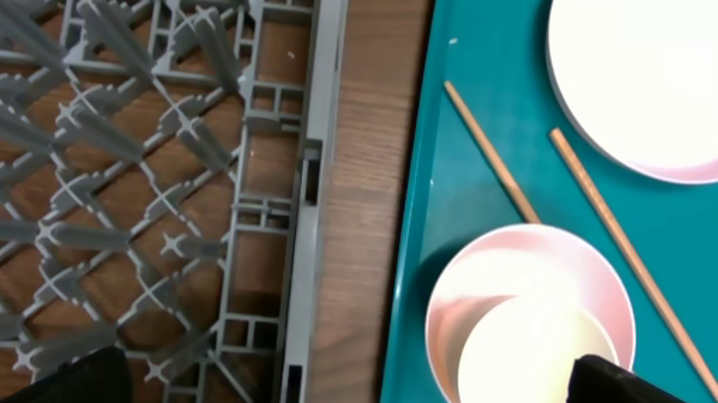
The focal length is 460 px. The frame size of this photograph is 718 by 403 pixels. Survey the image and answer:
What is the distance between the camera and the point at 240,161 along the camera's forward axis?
28.1 centimetres

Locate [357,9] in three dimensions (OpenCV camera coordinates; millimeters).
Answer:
(-1, -132, 317)

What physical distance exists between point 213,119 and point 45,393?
0.242 metres

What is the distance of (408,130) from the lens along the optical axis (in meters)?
0.309

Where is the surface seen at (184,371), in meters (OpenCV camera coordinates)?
(-0.102, 0.099, 0.262)

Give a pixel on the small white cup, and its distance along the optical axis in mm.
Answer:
[532, 379], 212 mm

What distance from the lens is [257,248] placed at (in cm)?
28.2

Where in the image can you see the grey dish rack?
[83,140]

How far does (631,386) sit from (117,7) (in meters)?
0.315

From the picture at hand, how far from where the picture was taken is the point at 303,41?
0.305 metres

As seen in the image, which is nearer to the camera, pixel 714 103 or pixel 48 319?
pixel 48 319

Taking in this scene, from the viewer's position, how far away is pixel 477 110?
314 mm

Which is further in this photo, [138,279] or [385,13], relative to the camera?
[385,13]

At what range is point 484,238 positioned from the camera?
256 mm

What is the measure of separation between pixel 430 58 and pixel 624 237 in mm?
177

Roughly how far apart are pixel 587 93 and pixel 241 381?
29.2cm

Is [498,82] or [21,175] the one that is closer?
[21,175]

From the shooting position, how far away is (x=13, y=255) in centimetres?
26.8

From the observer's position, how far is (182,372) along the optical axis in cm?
26.0
